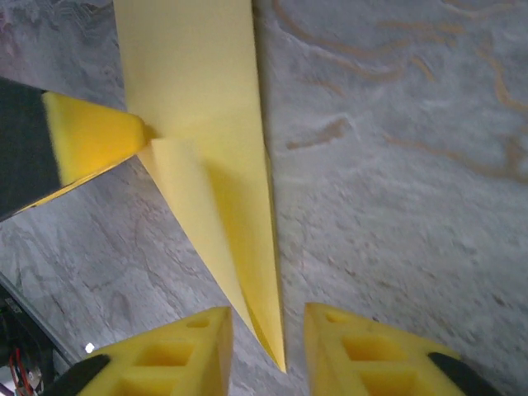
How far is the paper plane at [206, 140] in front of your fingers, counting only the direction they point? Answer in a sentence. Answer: I'd say 6.6 cm.
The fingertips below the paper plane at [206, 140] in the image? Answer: Yes.
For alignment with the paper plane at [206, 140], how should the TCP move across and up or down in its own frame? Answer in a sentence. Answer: Move 2.6 cm left and 3.5 cm up to align with the paper plane at [206, 140].
